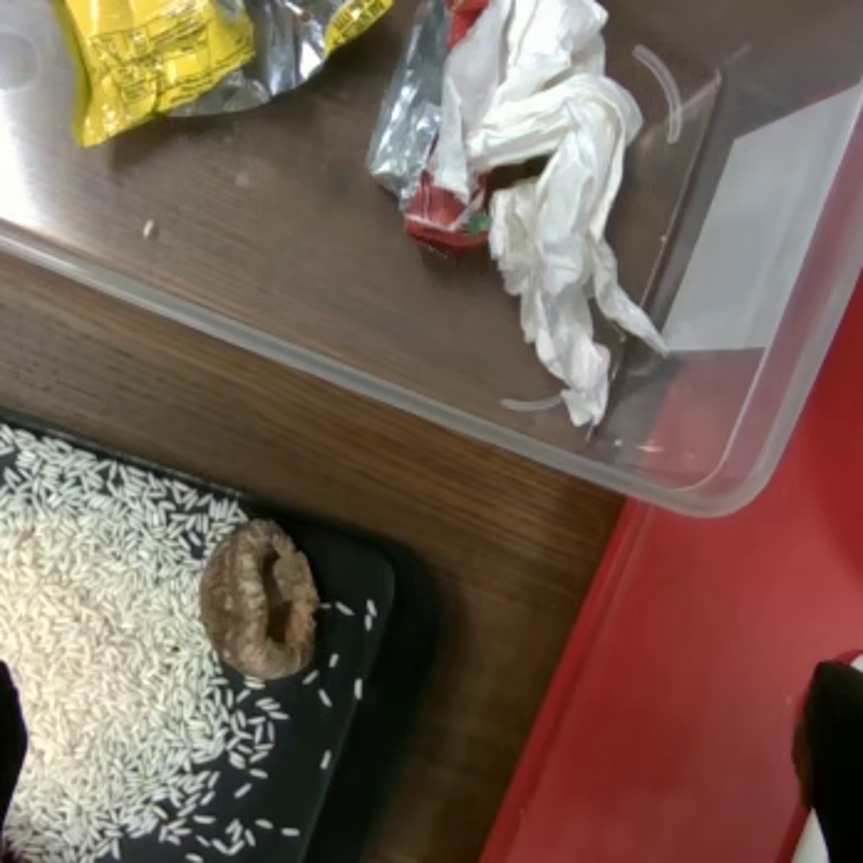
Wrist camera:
which way from the yellow wrapper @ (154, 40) are the jaws in the image, right or left?
Answer:
right
Hey, the place where the yellow wrapper @ (154, 40) is: how would the red tray @ (732, 598) have to move to get there, in the camera's left/right, up/down and forward/back? In centimetres, please.
Answer:
left by 20.3, up by 18.8, back by 5.6
